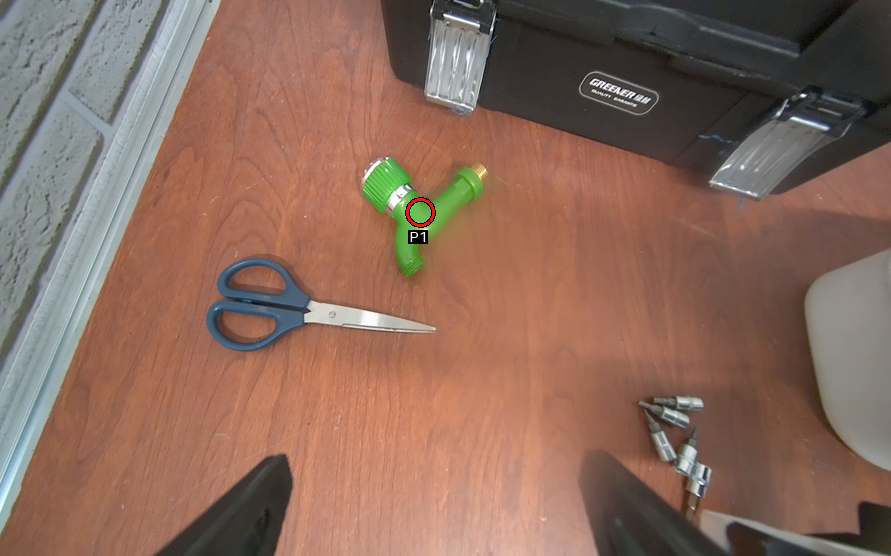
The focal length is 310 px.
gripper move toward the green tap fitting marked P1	1cm left; 3cm up; 18cm forward
